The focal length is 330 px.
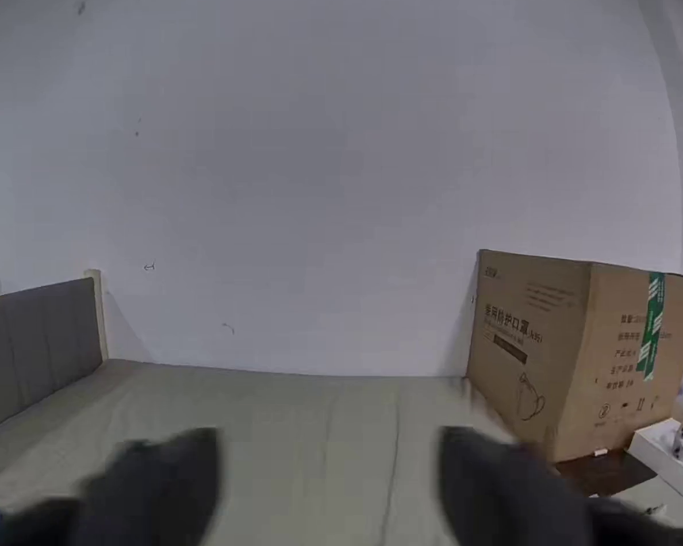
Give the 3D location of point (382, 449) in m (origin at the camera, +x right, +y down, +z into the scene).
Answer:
(0.103, 0.423, 0.710)

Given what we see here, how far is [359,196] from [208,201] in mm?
546

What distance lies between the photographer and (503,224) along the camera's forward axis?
1.160 metres

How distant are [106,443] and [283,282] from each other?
2.531 ft

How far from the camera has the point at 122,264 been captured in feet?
3.657

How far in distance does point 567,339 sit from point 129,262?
1.457m

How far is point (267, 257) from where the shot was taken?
1139mm

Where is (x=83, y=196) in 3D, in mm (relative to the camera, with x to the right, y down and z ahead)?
(-1087, -348, 1079)

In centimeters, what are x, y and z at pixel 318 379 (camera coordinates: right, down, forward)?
(-8.0, 38.0, 112.3)

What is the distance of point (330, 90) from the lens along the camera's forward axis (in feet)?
3.578

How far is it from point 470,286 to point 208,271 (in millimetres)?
979

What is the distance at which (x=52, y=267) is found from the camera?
109.5 cm

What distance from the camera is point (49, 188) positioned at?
1.062 m

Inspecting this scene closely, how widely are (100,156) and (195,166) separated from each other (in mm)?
473

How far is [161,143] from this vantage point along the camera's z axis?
1081 mm

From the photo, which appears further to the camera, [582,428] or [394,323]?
[394,323]

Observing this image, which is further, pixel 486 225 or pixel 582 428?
pixel 486 225

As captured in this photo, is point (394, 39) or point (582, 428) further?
point (394, 39)

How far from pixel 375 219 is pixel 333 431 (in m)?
0.715

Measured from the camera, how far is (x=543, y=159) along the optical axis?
113.8 cm

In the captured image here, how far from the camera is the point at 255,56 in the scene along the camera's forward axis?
1064mm
